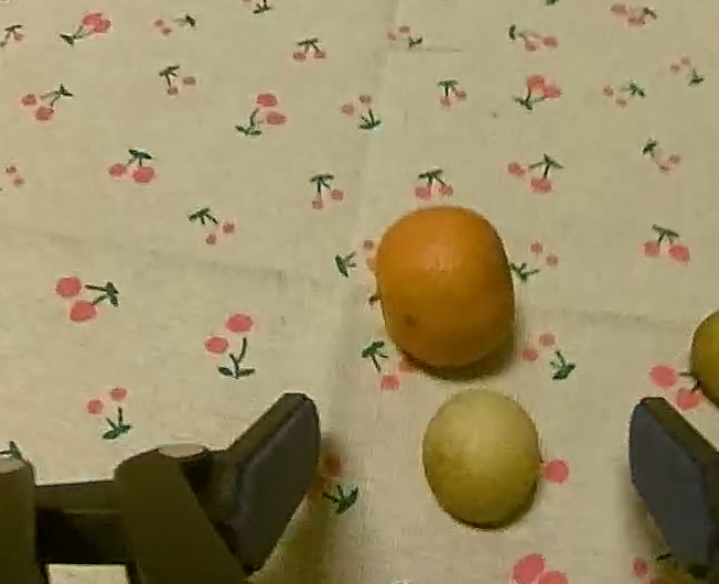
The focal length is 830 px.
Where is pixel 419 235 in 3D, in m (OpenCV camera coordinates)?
(0.013, -0.012, 0.178)

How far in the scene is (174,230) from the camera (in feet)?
0.701

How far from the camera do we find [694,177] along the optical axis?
23.4 centimetres

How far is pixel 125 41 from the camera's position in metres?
0.257

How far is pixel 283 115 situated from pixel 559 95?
0.088m

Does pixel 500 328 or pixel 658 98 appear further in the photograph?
pixel 658 98

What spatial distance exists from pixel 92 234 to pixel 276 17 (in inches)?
4.08

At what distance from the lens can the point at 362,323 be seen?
0.200 metres

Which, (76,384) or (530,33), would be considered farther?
(530,33)

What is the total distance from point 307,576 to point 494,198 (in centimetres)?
11.5

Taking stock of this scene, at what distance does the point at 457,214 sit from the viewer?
0.180 meters

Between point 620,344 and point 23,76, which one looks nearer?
point 620,344

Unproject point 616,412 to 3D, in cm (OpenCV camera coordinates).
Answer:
(6.1, 3.0, 18.8)

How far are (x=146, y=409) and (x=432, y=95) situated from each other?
13.0cm

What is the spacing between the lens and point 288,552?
166 millimetres

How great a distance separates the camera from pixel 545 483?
17.7 centimetres

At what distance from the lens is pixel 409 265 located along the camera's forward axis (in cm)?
17.6
